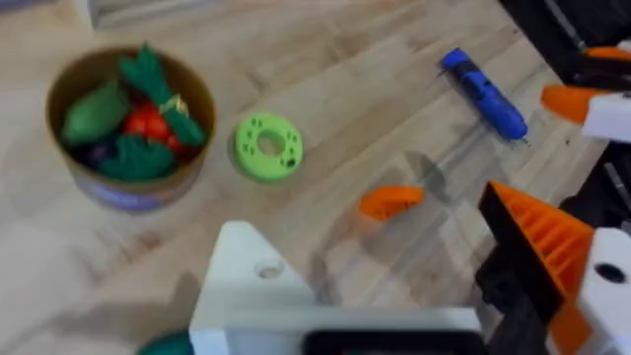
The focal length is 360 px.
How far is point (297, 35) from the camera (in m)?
0.561
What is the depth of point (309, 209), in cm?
46.3
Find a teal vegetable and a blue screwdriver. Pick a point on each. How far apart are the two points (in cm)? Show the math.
Teal vegetable: pixel (97, 112), depth ≈ 32.1 cm
Blue screwdriver: pixel (500, 113), depth ≈ 64.6 cm
Difference across the image ≈ 53.4 cm
Depth difference = 64.6 - 32.1 = 32.5 cm
Straight-line distance = √(difference across the image² + depth difference²) = √(53.4² + 32.5²) = 62.5 cm
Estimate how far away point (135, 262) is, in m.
0.365
